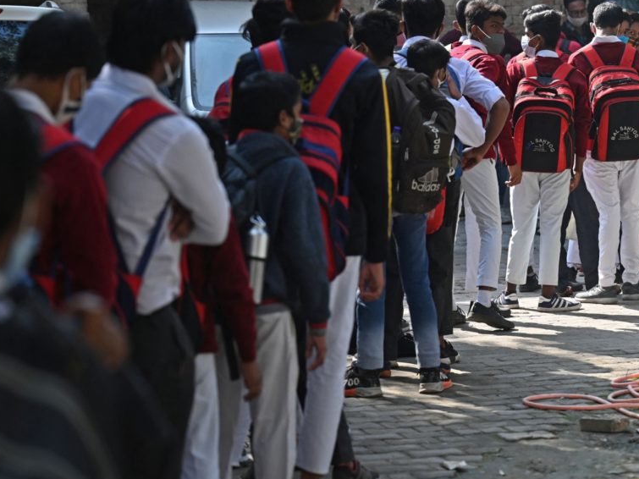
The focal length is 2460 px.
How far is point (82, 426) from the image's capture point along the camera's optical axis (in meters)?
2.98

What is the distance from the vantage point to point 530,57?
54.0ft

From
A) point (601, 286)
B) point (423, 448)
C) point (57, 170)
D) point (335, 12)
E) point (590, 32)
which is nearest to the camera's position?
point (57, 170)

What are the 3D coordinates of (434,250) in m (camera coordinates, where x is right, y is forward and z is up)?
(0.61, 13.14, -0.06)

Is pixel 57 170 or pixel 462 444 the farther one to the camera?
pixel 462 444

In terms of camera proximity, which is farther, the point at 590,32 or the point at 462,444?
the point at 590,32

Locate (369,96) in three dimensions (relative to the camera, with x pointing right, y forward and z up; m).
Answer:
(0.18, 8.93, 0.52)

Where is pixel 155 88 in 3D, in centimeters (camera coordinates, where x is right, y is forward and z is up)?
(-44, 658, 40)

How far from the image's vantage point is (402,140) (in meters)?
11.7

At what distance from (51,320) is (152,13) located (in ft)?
11.3

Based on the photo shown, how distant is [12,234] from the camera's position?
3.29 meters

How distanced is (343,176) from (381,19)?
2.58 meters

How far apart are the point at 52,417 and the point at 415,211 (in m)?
9.11

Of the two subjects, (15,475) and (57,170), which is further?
(57,170)

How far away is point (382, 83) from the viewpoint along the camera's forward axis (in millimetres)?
8954

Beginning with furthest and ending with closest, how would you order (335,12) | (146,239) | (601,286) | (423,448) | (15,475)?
(601,286) > (423,448) > (335,12) > (146,239) > (15,475)

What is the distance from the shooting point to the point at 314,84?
8951 mm

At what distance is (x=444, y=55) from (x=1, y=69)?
14.3 ft

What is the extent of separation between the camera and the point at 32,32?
20.2 feet

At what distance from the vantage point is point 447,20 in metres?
31.7

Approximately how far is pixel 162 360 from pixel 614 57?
11.3m

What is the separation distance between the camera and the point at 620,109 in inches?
678

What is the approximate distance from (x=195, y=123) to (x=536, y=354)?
6.76 m
